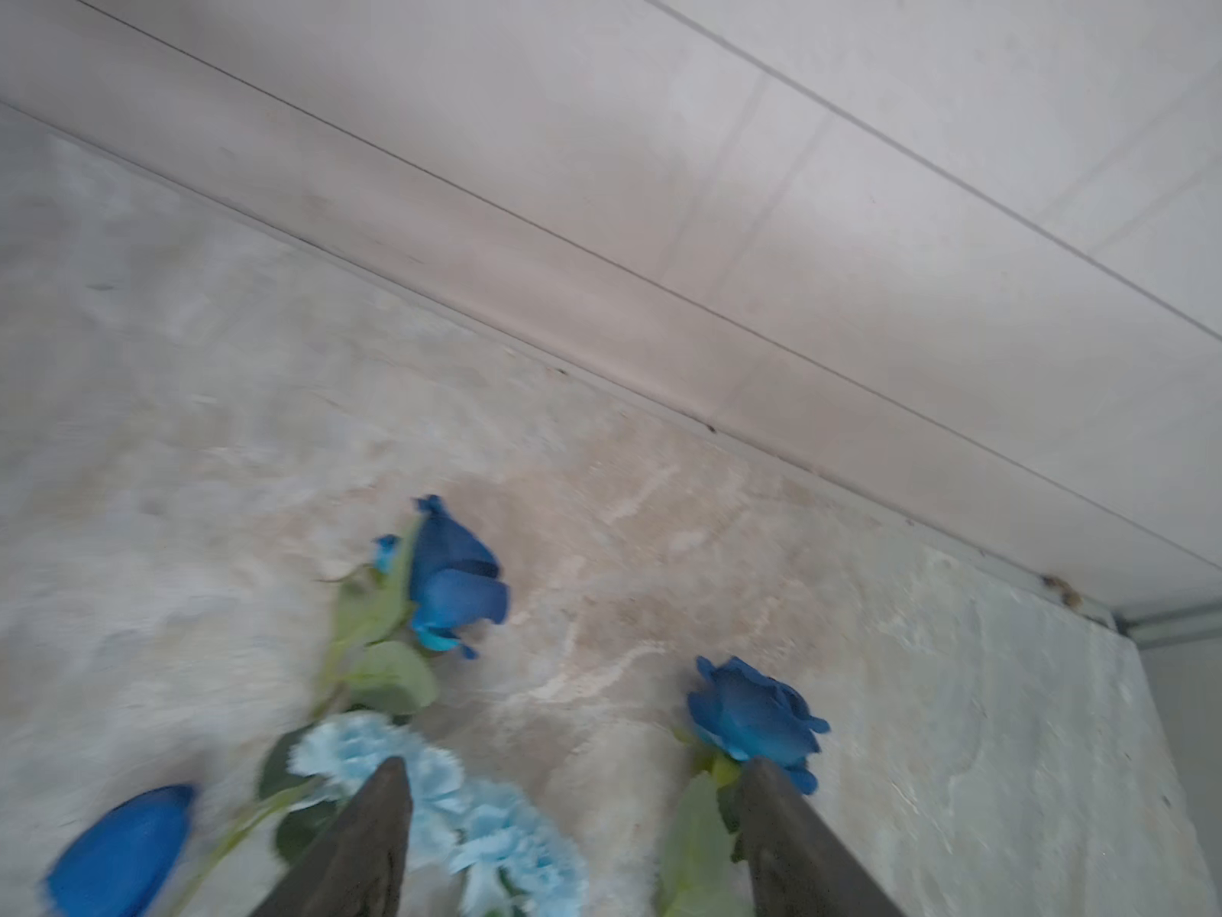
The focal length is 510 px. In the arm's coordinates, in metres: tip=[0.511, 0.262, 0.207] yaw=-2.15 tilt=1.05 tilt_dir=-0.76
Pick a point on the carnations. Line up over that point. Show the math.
Carnations: pixel (432, 785)
Going straight down, the gripper lands at: (473, 798)
Gap right in the image ≈ -0.018 m
Gap up in the image ≈ 0.004 m
Image right, in the arm's axes = (cos(yaw), sin(yaw)) = (cos(-2.15), sin(-2.15)) = (-0.547, -0.837)
Image up, in the arm's axes = (-sin(yaw), cos(yaw)) = (0.837, -0.547)
Move = gap right * image right + gap up * image up = -0.018 * (-0.547, -0.837) + 0.004 * (0.837, -0.547) = (0.013, 0.013) m
Target = tip + move = (0.511, 0.262) + (0.013, 0.013) = (0.524, 0.275) m
Length of the move = sqrt(0.013^2 + 0.013^2) = 0.018 m
Lined up already (within 0.02 m)? 0.018 < 0.02, so yes
